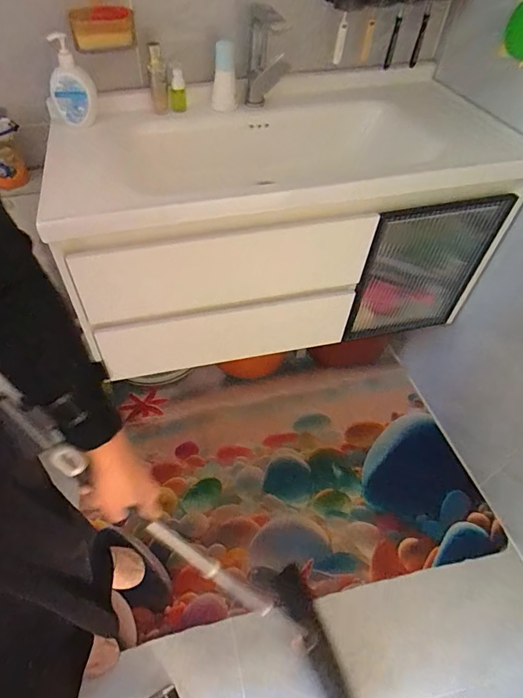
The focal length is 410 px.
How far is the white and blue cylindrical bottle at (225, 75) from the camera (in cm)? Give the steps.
Opposite edges: (224, 39), (223, 112)
Real span: about 17.6 cm
Span in the image = sqrt((224 - 223)^2 + (112 - 39)^2) = 73 px
Depth = focal length * real span / span in the image = 410 * 17.6 / 73 = 98.8 cm
